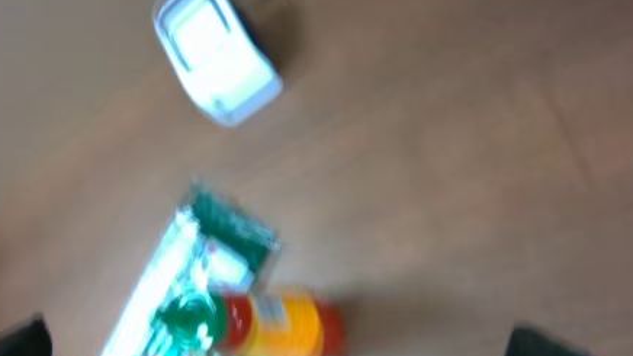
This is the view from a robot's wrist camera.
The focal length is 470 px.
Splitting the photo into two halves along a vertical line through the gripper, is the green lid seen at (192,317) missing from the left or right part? right
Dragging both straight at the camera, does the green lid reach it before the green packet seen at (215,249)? yes
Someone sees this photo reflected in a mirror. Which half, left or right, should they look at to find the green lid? right
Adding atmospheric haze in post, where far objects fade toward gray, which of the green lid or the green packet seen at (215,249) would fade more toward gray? the green packet
